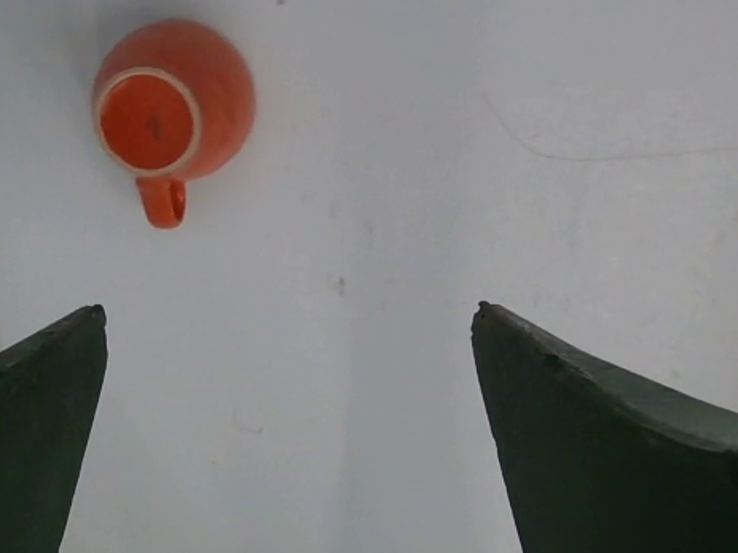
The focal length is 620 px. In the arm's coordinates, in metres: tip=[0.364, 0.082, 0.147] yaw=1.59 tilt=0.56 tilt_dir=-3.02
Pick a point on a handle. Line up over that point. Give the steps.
Handle: at (161, 193)
Spot straight below the gripper: (309, 181)
Error right in the picture ≈ -0.057 m
Error up in the picture ≈ 0.003 m
Picture right, in the arm's axes = (cos(yaw), sin(yaw)) = (cos(1.59), sin(1.59)) = (-0.019, 1.000)
Picture up, in the arm's axes = (-sin(yaw), cos(yaw)) = (-1.000, -0.019)
Move = error right × picture right + error up × picture up = -0.057 × (-0.019, 1.000) + 0.003 × (-1.000, -0.019) = (-0.002, -0.057) m
Target = tip + move = (0.364, 0.082) + (-0.002, -0.057) = (0.362, 0.025) m
Length of the move = √((-0.002)² + (-0.057)²) = 0.057 m
Lined up before moving (within 0.02 m)? 0.057 ≥ 0.02, so no
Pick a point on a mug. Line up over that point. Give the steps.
Mug: at (172, 88)
Spot straight below the gripper: (309, 181)
Error right in the picture ≈ -0.044 m
Error up in the picture ≈ 0.045 m
Picture right, in the arm's axes = (cos(yaw), sin(yaw)) = (cos(1.59), sin(1.59)) = (-0.019, 1.000)
Picture up, in the arm's axes = (-sin(yaw), cos(yaw)) = (-1.000, -0.019)
Move = error right × picture right + error up × picture up = -0.044 × (-0.019, 1.000) + 0.045 × (-1.000, -0.019) = (-0.044, -0.045) m
Target = tip + move = (0.364, 0.082) + (-0.044, -0.045) = (0.320, 0.037) m
Length of the move = √((-0.044)² + (-0.045)²) = 0.063 m
Lined up before moving (within 0.02 m)? 0.063 ≥ 0.02, so no
